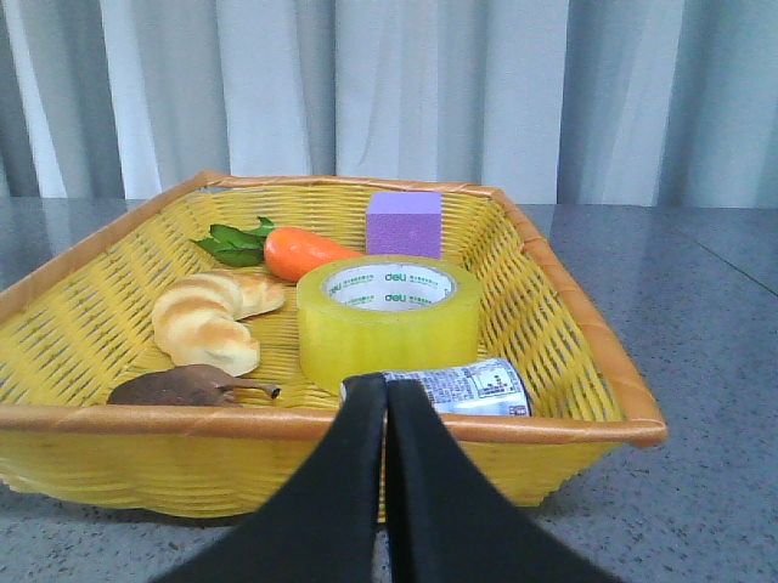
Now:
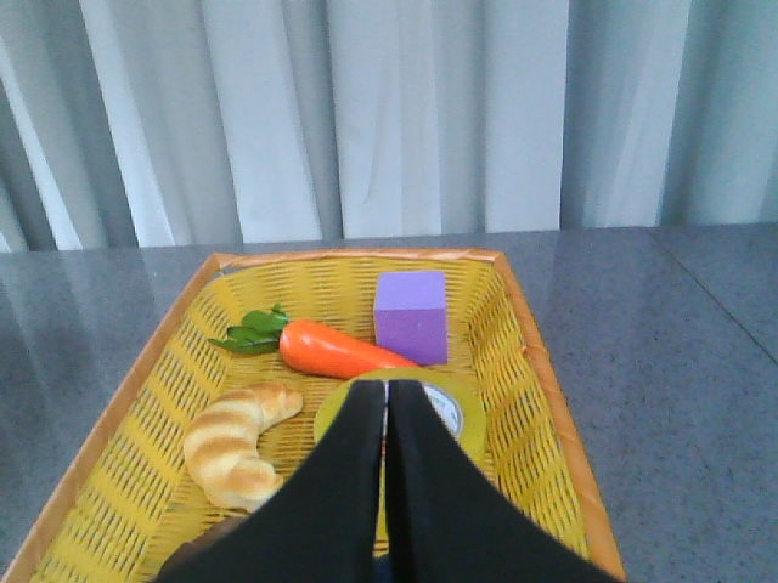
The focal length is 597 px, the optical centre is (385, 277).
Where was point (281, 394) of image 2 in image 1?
[262, 283]
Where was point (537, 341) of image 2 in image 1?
[537, 235]
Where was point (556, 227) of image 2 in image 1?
[553, 202]
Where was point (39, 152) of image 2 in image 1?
[34, 91]
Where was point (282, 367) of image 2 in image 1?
[266, 274]
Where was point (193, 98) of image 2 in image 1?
[196, 47]
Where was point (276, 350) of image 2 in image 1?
[261, 261]
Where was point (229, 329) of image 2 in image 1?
[211, 227]
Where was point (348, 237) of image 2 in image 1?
hidden
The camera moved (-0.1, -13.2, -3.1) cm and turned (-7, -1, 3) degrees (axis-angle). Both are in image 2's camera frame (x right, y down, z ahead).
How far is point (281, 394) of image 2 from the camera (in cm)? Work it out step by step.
Same point in image 1: (262, 283)
Lens distortion: small
Without the rotation = (262, 283) rotated by (7, 1, -3) degrees = (271, 216)
Parallax in y = 216 − 394 = -178 px
Pixels from centre = 216 − 277 = -61 px
Depth = (focal length × move down − pixels from centre × move ahead) ÷ parallax = (597 × (-13.2) − (-61) × (-3.1)) ÷ (-178) = (-7880.4 − 189.1) ÷ (-178) = -8069.5 ÷ (-178) = 45.3 cm
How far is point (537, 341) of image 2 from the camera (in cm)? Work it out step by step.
Same point in image 1: (537, 235)
Lens distortion: small
Without the rotation = (537, 235) rotated by (7, 1, -3) degrees = (546, 152)
Parallax in y = 152 − 341 = -189 px
Pixels from centre = 152 − 277 = -125 px
Depth = (focal length × move down − pixels from centre × move ahead) ÷ parallax = (597 × (-13.2) − (-125) × (-3.1)) ÷ (-189) = (-7880.4 − 387.5) ÷ (-189) = -8267.9 ÷ (-189) = 43.7 cm
